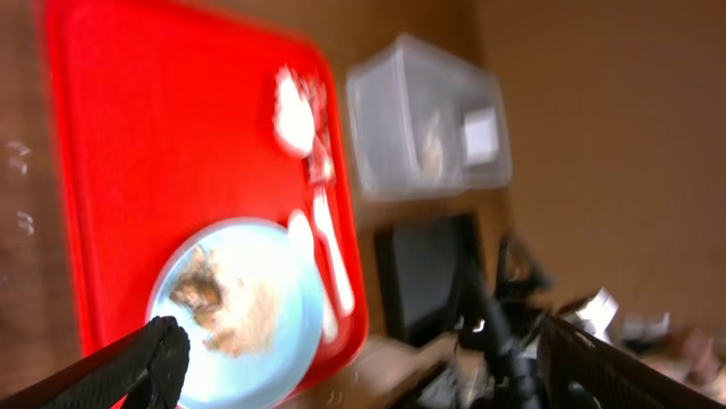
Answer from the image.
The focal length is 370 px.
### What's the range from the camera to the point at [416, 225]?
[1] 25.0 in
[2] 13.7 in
1

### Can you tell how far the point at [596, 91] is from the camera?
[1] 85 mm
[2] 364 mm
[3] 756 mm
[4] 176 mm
3

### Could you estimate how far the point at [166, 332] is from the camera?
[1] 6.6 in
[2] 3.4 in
2

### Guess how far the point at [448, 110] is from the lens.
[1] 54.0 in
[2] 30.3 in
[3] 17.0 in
2

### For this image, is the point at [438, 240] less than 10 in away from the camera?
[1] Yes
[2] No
2

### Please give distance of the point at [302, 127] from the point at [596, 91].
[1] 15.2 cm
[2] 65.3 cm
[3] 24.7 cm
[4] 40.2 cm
2

